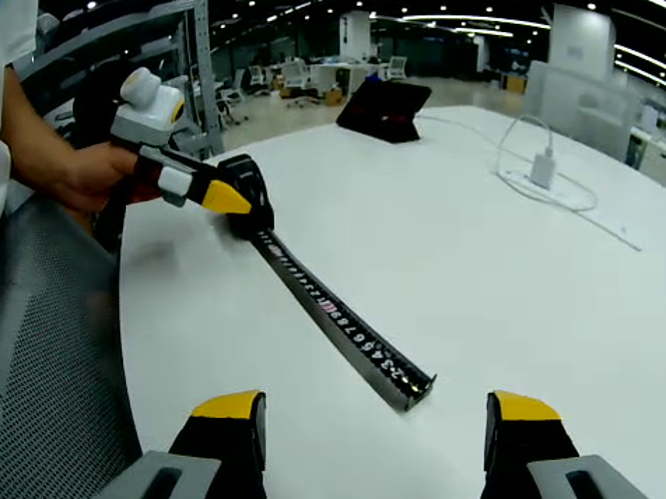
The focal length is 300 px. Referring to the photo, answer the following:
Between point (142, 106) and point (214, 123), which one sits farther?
point (214, 123)

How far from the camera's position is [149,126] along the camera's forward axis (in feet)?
0.75

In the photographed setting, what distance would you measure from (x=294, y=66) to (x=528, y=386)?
4875 millimetres

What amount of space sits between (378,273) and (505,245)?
0.502 feet

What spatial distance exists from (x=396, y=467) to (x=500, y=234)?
277 millimetres

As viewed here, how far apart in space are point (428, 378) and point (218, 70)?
605.5cm

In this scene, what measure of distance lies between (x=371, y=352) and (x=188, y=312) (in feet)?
0.57

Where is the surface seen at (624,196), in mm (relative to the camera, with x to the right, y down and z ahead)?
(603, -114, 386)

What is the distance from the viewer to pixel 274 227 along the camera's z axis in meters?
0.35

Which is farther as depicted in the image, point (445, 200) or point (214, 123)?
point (214, 123)

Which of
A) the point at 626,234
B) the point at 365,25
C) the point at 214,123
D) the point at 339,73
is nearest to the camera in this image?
the point at 626,234

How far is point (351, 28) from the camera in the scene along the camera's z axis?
176.56 inches

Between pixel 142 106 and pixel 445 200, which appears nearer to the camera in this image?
pixel 142 106

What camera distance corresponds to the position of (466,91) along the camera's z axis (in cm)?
413.8

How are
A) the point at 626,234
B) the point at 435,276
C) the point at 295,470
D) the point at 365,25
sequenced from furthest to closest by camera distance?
the point at 365,25 → the point at 626,234 → the point at 435,276 → the point at 295,470

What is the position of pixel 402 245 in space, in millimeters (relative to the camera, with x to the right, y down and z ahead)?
(72, -4, 304)

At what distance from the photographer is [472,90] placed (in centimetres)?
422.1

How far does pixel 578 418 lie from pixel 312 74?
15.556 ft

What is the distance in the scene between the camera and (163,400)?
178mm

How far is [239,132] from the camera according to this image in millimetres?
3098

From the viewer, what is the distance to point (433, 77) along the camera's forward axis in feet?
15.99

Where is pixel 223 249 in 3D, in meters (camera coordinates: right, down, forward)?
(-0.126, 0.000, 0.322)

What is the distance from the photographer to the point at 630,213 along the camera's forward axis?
33.6cm
